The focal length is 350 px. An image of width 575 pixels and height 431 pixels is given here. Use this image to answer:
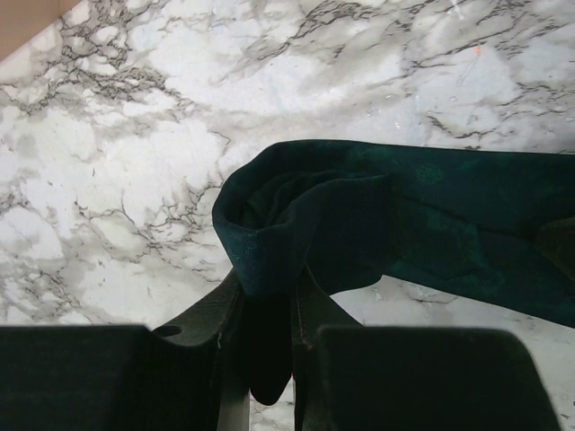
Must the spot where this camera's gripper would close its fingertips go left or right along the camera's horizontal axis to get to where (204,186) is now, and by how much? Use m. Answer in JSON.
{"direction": "left", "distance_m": 0.051}

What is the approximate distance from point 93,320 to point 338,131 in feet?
0.888

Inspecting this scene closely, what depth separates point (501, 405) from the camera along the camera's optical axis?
0.030m

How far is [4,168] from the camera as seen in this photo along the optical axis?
12.53 inches

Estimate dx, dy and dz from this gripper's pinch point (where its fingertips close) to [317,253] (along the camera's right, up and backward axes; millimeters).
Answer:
(19, 4, -9)

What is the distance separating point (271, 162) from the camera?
0.567 ft

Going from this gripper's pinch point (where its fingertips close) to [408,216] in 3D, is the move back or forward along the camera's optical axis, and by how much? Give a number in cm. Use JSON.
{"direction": "forward", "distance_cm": 3.3}

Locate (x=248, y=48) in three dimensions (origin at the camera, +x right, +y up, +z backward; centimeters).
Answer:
(-2.5, 10.1, -20.7)

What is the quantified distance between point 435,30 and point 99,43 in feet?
0.736

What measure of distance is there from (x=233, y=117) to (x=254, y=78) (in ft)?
0.088

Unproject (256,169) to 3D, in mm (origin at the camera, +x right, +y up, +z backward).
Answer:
(-16, 24, -166)

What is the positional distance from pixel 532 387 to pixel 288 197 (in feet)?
0.459

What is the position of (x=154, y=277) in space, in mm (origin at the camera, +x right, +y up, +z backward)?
(-106, -45, -272)

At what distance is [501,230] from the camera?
0.552 ft

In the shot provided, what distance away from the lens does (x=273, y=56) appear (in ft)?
0.662

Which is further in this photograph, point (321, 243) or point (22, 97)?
point (22, 97)

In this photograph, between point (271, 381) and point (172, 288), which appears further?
point (172, 288)

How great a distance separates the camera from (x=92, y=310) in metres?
0.309

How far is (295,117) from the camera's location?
204 millimetres

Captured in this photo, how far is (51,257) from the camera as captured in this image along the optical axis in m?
0.317

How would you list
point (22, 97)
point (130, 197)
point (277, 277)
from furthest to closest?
point (22, 97), point (130, 197), point (277, 277)

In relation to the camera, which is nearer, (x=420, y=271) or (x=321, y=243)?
(x=321, y=243)

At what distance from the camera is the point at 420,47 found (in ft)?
0.566

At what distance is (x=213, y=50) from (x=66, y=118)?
0.477ft

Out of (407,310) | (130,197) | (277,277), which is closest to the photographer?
(277,277)

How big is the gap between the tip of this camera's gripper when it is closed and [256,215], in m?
0.024

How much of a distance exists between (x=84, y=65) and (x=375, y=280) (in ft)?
0.840
